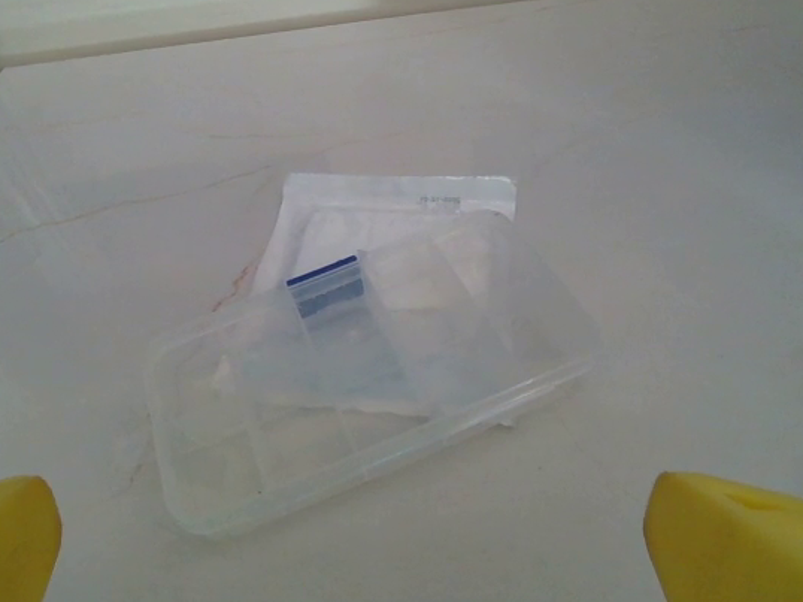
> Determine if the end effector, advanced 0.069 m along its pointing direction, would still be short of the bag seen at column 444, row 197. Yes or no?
Yes
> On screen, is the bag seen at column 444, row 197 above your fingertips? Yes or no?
Yes
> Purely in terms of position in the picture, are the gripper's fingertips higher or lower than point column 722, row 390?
Lower
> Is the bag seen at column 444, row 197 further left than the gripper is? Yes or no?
No
